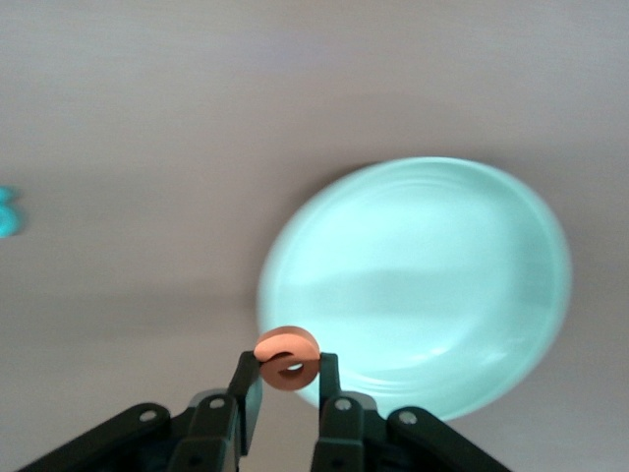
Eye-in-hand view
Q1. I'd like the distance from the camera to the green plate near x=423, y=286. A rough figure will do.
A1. 0.27 m

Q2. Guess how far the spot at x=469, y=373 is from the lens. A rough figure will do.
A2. 0.28 m

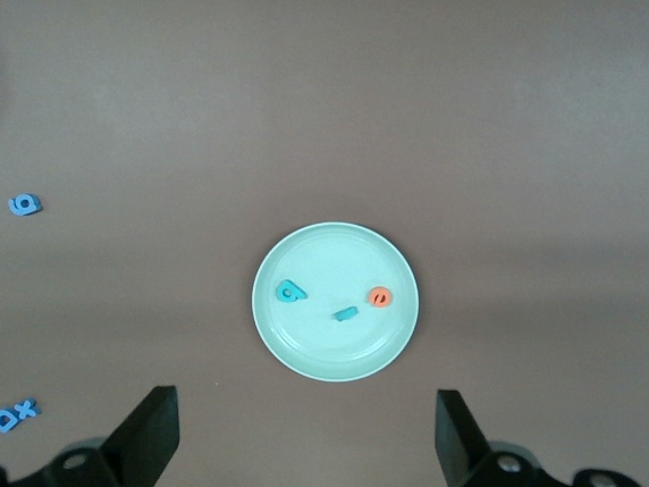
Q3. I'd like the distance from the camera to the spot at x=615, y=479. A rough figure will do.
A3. 0.09 m

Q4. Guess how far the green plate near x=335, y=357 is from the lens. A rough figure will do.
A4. 0.56 m

